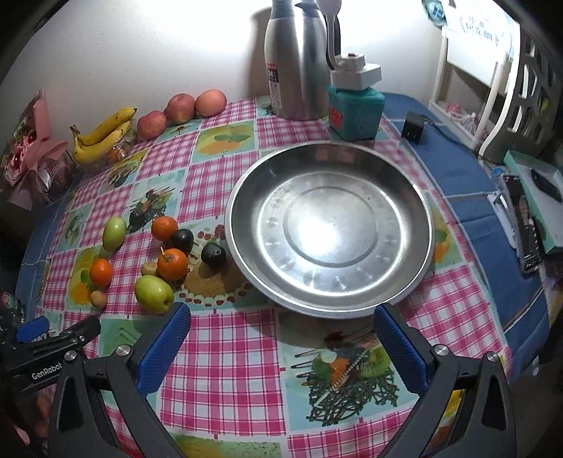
How far does the steel plate near (246,197) lie from the point of view of this shot? Reply in plain English. -> The depth of the steel plate near (246,197) is 25.2 centimeters.
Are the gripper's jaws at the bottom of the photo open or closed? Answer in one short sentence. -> The gripper's jaws are open.
what depth is the empty steel pan near (329,227) at
Reply in plain English. -> Relative to the camera, the empty steel pan near (329,227) sits at a depth of 24.7 centimeters.
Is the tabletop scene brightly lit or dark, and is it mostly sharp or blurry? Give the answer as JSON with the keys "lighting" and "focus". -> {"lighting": "bright", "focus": "sharp"}
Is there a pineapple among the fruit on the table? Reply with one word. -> No
